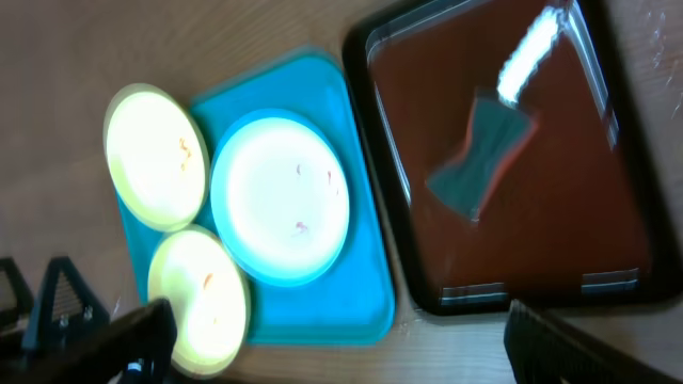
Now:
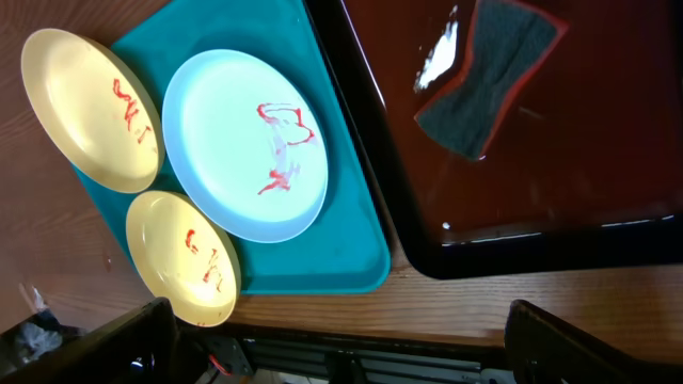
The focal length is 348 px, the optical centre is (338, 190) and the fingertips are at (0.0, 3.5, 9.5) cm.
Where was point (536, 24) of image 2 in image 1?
[515, 120]
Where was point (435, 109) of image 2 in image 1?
[442, 176]
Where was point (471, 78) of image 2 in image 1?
[469, 154]
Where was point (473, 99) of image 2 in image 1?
[470, 171]
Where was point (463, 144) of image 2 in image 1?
[463, 207]
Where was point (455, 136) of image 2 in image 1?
[456, 199]
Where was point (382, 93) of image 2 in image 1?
[401, 160]
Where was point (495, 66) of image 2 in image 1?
[486, 147]
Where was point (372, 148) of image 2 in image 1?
[389, 206]
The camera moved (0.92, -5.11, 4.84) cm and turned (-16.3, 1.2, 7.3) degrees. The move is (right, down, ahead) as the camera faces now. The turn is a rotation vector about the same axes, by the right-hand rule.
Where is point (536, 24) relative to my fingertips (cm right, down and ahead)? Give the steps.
In image 1: (515, 120)
Lens distortion: small
Corrected for the turn = (515, 120) rotated by (16.3, -1.2, -7.3) degrees = (508, -16)
Shift in y = -16 - 24 = -40 px
Pixels from centre = -16 - 190 = -206 px
Depth = (focal length * move down - pixels from centre * move ahead) / shift = (348 * (-5.11) - (-206) * 4.84) / (-40) = (-1778.28 - (-997.04)) / (-40) = -781.24 / (-40) = 19.5 cm
Right of the camera ≈ 11.2 cm
Down from the camera ≈ -9.5 cm
Offset = (right, down, depth) - fingertips = (11.2, -9.5, 19.5) - (0.0, 3.5, 9.5) = (11.2, -13.0, 10.0) cm
If I closed now, would that point be between the fingertips? no
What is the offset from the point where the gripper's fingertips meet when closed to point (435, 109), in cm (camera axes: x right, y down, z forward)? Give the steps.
In image 1: (442, 176)
Lens distortion: small
Corrected for the turn = (442, 176) rotated by (16.3, -1.2, -7.3) degrees = (431, 60)
Shift in y = 60 - 109 = -49 px
Pixels from centre = 60 - 190 = -130 px
Depth = (focal length * move down - pixels from centre * move ahead) / shift = (348 * (-5.11) - (-130) * 4.84) / (-49) = (-1778.28 - (-629.2)) / (-49) = -1149.08 / (-49) = 23.5 cm
Right of the camera = (x - centre x) * depth / focal length = (435 - 338) * 23.5 / 348 = 6.6 cm
Down from the camera = (y - centre y) * depth / focal length = (109 - 190) * 23.5 / 348 = -5.5 cm
Offset = (right, down, depth) - fingertips = (6.6, -5.5, 23.5) - (0.0, 3.5, 9.5) = (6.6, -9.0, 14.0) cm
If I closed now, would that point be between the fingertips? no
